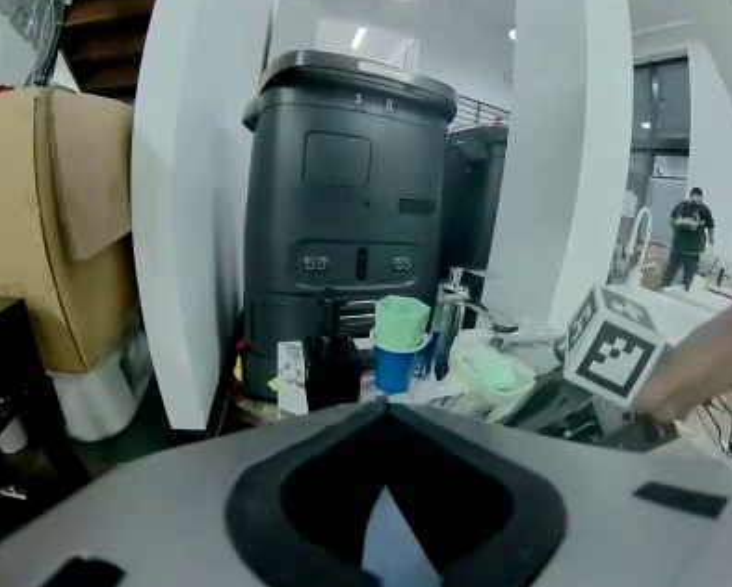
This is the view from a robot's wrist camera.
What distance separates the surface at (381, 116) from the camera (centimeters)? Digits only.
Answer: 60.3
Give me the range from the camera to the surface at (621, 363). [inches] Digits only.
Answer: 6.7
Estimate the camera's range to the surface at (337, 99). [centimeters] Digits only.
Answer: 56.1
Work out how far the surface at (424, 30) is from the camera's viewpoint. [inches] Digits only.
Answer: 134.3
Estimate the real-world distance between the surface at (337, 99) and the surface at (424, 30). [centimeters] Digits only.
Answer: 488.5
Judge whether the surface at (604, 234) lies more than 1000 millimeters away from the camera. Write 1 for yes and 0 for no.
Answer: 0
